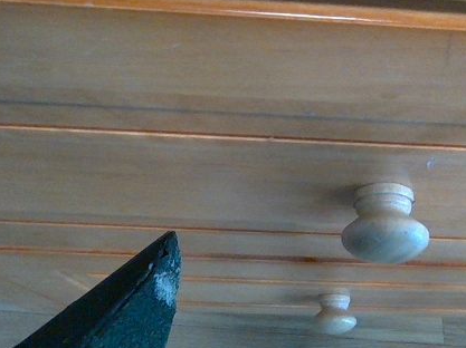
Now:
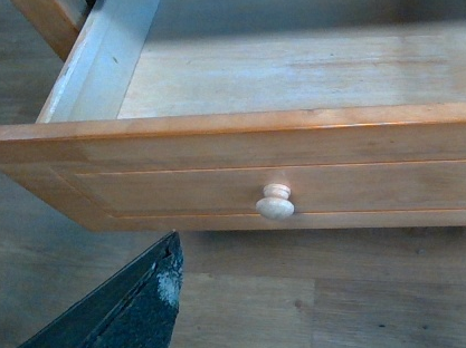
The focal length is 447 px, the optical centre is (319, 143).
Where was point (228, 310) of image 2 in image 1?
out of view
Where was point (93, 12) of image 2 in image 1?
out of view
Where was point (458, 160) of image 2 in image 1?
out of view
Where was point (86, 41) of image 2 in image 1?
out of view
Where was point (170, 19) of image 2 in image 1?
hidden
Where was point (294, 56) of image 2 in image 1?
hidden
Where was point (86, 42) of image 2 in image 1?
out of view
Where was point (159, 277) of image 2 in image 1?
on the gripper
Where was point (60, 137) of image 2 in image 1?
out of view
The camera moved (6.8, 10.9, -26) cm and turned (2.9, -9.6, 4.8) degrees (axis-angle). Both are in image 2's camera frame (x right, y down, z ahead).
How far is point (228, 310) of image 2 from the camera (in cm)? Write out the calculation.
Match in image 1: out of view, so can't triangulate
Depth by eye ≈ 60.1 cm
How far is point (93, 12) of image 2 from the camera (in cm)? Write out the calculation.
Match in image 1: out of view, so can't triangulate
Depth by eye ≈ 38.6 cm
